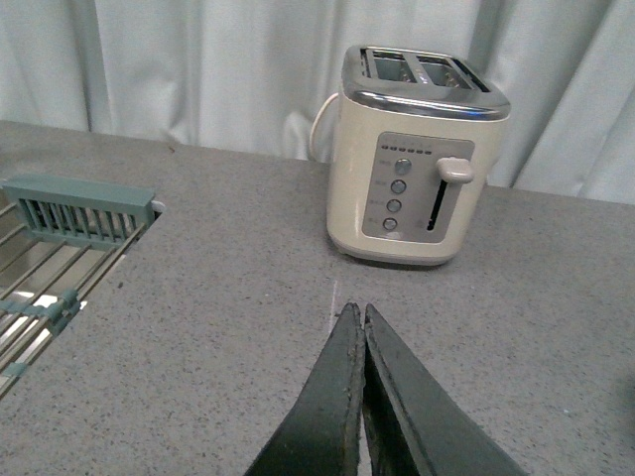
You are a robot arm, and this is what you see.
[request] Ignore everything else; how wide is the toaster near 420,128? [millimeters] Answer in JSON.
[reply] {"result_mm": 148}
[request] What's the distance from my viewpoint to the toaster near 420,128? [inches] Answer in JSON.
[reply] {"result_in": 13.2}
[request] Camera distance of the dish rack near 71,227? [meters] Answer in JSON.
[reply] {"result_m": 0.554}
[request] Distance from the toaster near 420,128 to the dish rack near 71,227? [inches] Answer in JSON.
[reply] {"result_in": 19.3}
